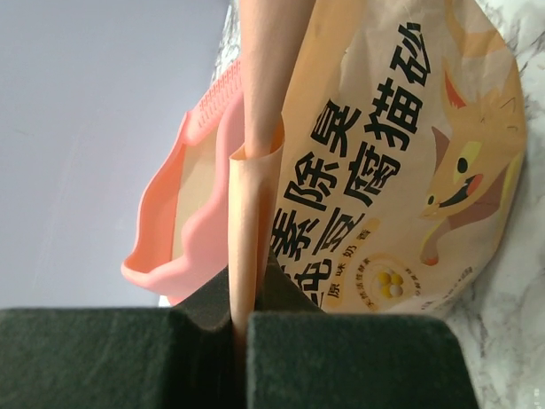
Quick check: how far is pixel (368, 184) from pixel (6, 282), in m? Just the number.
0.688
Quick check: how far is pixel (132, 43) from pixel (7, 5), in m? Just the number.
0.215
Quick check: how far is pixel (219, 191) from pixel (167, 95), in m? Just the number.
0.551
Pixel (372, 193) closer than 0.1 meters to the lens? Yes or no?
No
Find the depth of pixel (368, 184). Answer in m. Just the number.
0.175
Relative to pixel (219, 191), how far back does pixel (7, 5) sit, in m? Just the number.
0.293
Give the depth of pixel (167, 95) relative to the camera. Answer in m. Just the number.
0.792
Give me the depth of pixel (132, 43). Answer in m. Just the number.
0.751
